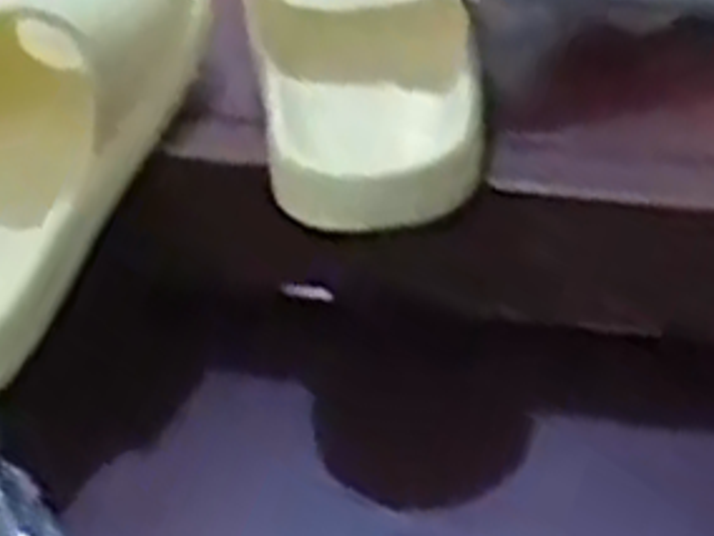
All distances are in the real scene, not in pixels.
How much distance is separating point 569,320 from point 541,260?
0.111ft

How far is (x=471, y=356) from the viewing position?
704mm

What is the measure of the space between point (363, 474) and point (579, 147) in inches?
7.05

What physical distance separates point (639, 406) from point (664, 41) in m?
0.175

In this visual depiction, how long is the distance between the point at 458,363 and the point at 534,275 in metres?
0.062

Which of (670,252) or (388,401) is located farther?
(388,401)

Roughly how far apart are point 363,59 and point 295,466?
215 millimetres

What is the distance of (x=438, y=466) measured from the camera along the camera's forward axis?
736mm

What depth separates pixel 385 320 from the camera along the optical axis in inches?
27.61

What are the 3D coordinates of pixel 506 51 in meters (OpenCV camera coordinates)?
(0.073, -0.106, 0.801)

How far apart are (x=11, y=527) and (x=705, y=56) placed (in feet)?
1.237

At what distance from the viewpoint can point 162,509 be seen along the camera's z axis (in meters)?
0.652

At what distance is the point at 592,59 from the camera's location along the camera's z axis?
781 mm

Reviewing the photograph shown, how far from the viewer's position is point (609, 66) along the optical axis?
78.3cm

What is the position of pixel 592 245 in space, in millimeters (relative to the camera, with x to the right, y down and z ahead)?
(93, -9, 646)

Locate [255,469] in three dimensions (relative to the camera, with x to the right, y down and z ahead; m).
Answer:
(-0.039, 0.078, 0.642)

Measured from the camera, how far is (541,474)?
613 mm

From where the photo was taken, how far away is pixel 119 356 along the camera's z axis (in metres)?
0.705

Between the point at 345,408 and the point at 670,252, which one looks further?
the point at 345,408

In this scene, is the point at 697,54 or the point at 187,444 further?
the point at 697,54

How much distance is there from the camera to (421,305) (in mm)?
694
